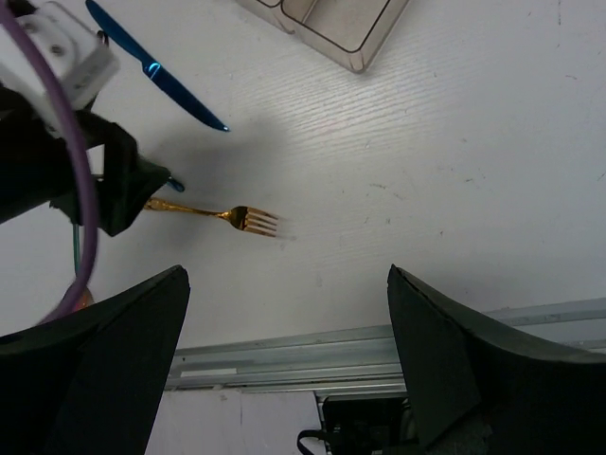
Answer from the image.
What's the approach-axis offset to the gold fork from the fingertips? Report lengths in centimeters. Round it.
18
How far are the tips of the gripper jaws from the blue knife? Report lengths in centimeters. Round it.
34
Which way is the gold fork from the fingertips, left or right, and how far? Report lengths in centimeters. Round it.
6 to the left
